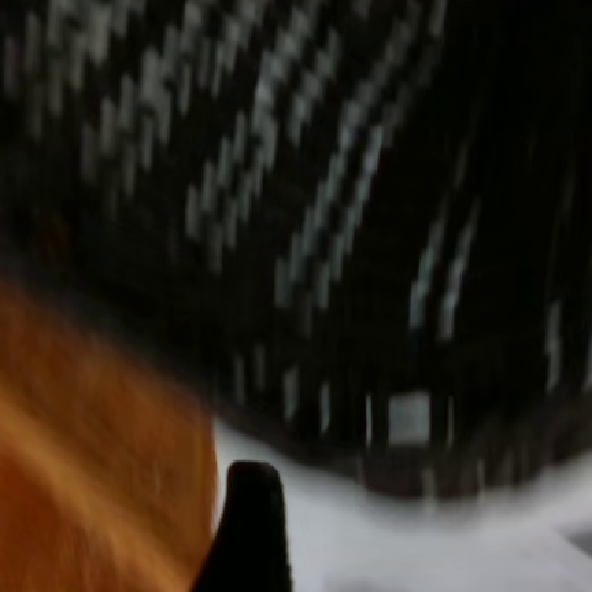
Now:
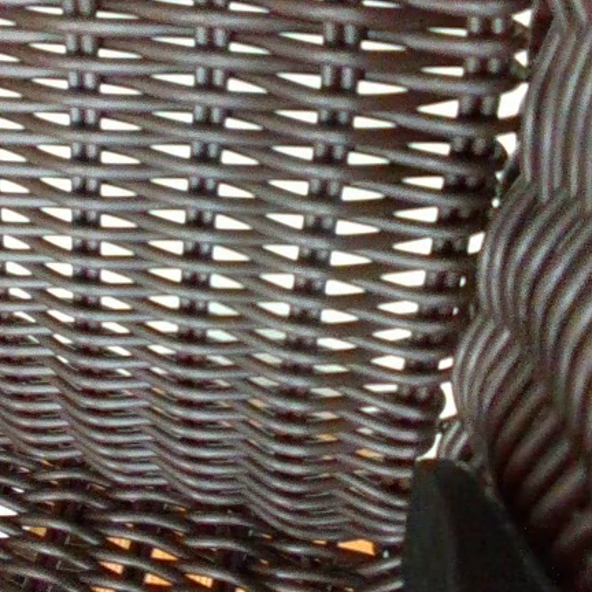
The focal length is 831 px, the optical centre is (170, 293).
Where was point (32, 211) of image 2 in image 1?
out of view
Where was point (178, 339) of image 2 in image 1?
out of view
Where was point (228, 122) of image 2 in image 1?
out of view
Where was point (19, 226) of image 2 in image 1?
out of view
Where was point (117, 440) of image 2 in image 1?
out of view
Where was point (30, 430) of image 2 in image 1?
out of view
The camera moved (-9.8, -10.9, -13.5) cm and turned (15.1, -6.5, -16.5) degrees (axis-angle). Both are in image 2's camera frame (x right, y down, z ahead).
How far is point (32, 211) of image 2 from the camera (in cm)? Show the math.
Match in image 1: out of view, so can't triangulate
Estimated depth: about 17.7 cm
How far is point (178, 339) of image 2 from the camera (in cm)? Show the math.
Match in image 1: out of view, so can't triangulate
Estimated depth: about 17.9 cm
